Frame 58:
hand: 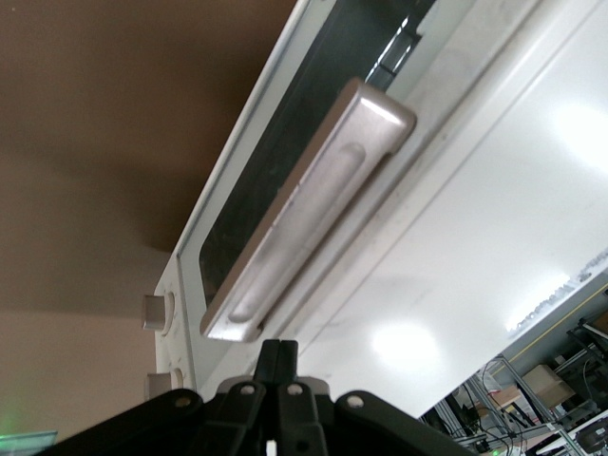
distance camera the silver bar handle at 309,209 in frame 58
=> 5.5 in
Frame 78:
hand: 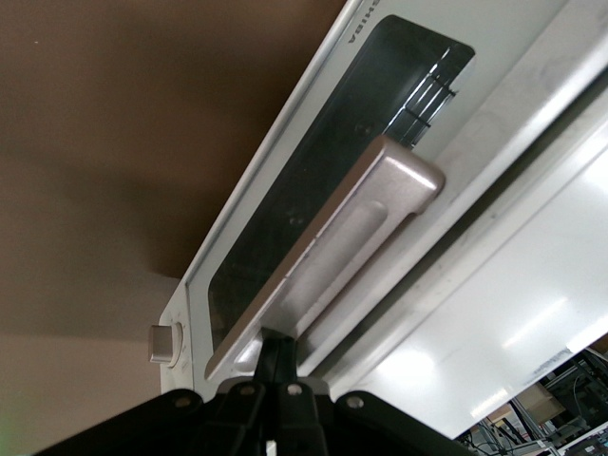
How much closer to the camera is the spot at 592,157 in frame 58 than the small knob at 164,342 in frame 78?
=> 6.0 in
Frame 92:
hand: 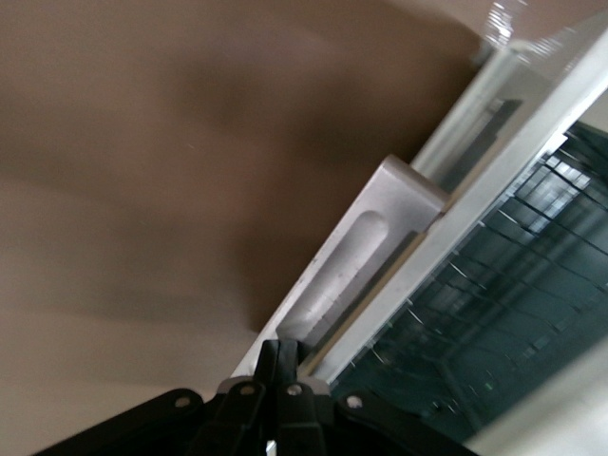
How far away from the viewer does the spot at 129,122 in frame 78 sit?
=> 10.1 in
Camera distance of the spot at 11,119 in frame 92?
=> 8.4 in
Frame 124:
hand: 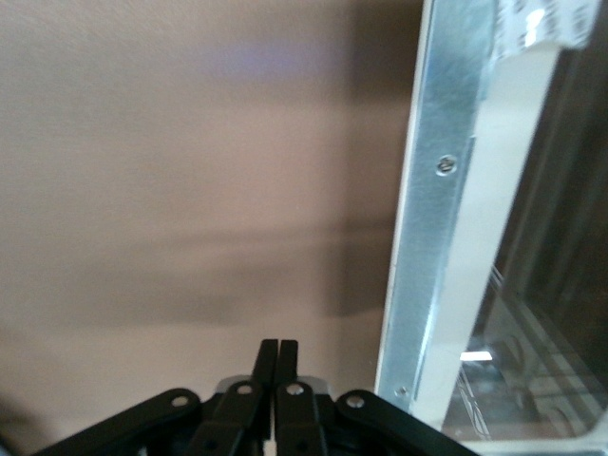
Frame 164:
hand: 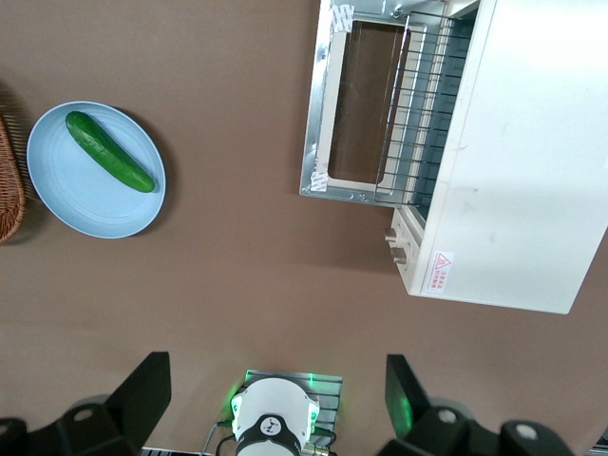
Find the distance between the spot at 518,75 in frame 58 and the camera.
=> 4.4 in
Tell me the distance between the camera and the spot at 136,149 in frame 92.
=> 9.5 in
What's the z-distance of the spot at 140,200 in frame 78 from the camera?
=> 11.8 in
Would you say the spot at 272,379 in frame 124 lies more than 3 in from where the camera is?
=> Yes
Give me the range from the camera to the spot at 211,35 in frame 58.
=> 10.3 in
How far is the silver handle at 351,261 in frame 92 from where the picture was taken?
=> 6.4 in
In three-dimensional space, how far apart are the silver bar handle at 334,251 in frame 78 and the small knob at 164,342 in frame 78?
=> 9.0 in
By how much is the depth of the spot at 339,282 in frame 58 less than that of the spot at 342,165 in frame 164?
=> 17.9 in
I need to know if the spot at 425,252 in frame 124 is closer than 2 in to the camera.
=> No
